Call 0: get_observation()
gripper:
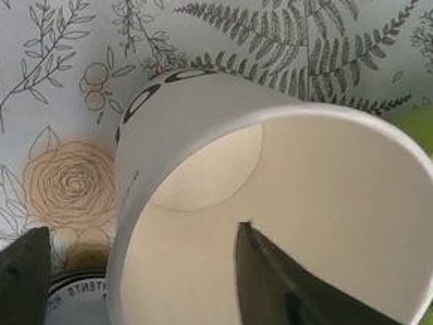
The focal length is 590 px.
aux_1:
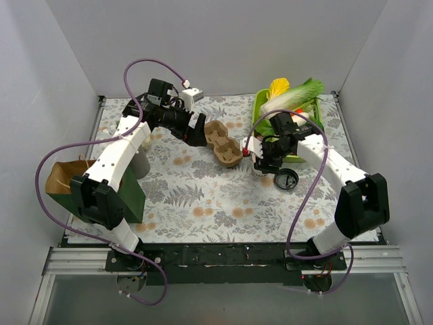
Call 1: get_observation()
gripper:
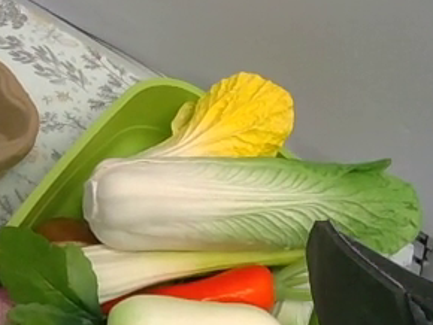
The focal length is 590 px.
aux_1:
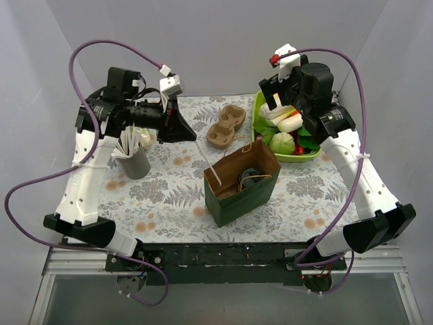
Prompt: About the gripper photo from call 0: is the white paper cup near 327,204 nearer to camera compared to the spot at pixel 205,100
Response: Nope

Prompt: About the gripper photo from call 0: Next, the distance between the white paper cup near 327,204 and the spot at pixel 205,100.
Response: 0.061 m

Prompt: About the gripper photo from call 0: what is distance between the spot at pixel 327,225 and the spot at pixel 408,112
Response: 0.083 m

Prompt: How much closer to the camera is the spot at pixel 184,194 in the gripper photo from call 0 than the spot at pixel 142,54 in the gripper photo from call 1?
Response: 0.400 m

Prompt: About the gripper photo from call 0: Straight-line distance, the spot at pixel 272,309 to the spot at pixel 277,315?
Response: 0.004 m

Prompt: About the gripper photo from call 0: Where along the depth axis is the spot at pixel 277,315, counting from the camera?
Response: 0.107 m

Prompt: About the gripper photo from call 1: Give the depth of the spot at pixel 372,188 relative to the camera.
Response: 0.522 m

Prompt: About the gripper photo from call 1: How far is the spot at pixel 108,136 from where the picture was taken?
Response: 0.523 m

